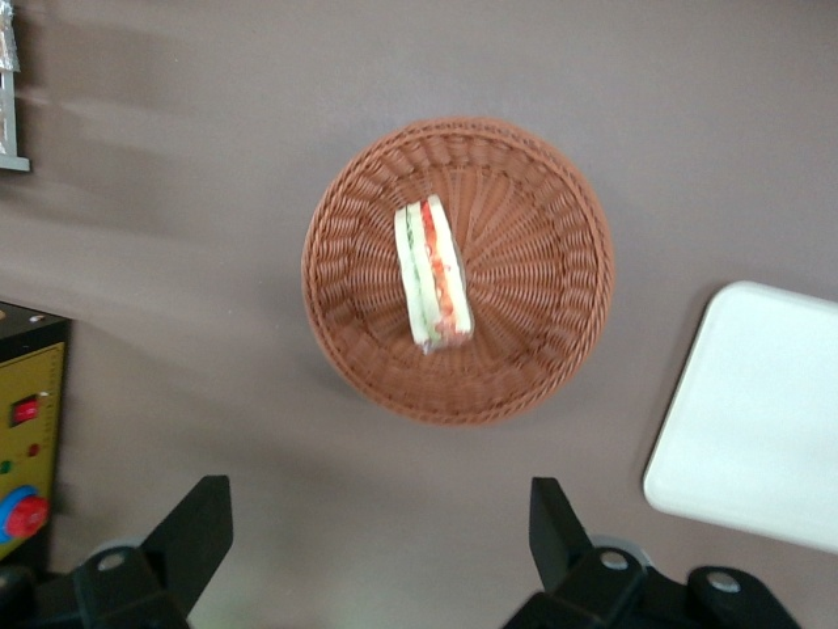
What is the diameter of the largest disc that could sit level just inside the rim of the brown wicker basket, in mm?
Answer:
274
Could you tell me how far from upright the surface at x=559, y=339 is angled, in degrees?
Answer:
30
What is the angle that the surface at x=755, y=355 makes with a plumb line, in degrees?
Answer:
90
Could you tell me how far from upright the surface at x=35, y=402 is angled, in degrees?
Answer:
2
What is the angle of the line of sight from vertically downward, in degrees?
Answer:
12
